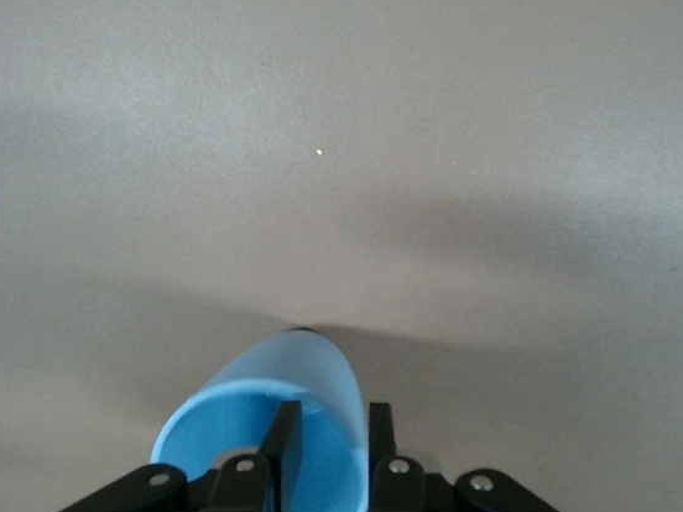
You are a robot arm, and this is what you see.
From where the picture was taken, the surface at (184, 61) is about 24.7 centimetres away.
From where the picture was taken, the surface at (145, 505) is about 10.3 centimetres away.
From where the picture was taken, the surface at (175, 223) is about 26.1 centimetres away.
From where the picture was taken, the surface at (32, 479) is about 29.3 centimetres away.
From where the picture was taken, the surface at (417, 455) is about 27.6 centimetres away.
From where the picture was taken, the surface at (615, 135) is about 24.0 centimetres away.
